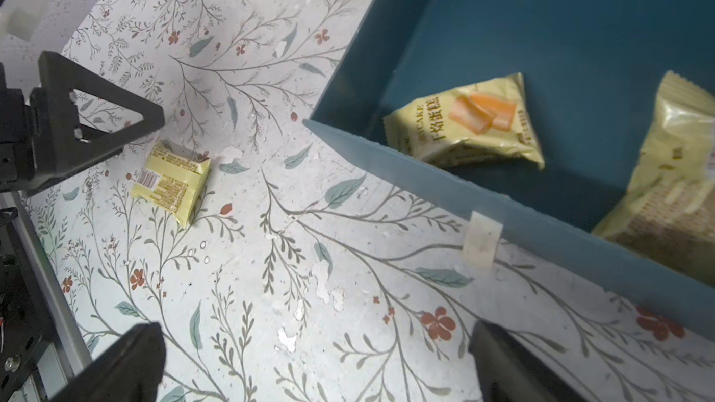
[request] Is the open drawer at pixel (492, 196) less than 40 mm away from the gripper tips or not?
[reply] no
